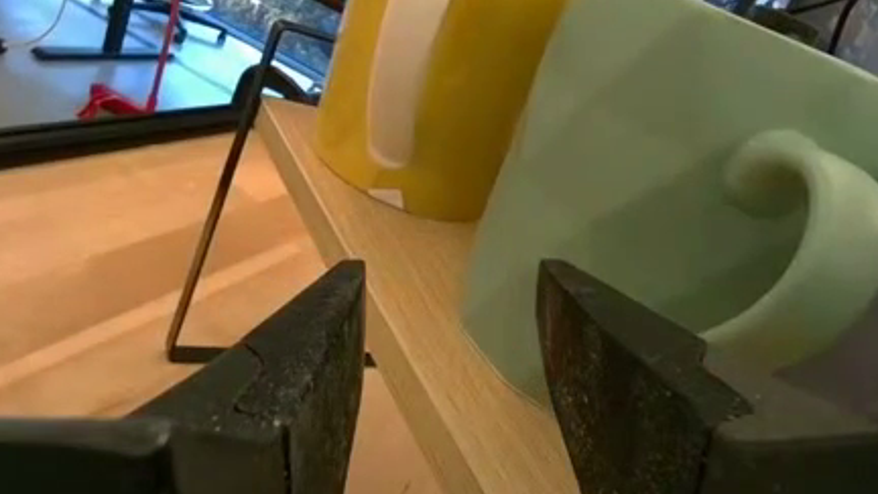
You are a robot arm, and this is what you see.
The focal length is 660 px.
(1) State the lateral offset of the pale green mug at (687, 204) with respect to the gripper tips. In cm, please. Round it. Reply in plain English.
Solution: The sideways correction needed to align the end effector with the pale green mug at (687, 204) is 5 centimeters to the right.
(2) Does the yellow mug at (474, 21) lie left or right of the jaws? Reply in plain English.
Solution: To grasp the yellow mug at (474, 21), the jaws have to slide right.
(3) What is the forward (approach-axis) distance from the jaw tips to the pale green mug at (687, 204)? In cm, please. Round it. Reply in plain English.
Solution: In the gripper's forward direction, the gap from the tips to the pale green mug at (687, 204) measures 3 centimeters.
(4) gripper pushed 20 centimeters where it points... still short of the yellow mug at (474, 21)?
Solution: No
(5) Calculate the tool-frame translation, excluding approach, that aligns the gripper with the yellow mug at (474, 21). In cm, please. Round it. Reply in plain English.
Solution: To center the yellow mug at (474, 21) on the tool axis, the gripper moves 2 centimeters to the right and 3 centimeters up.
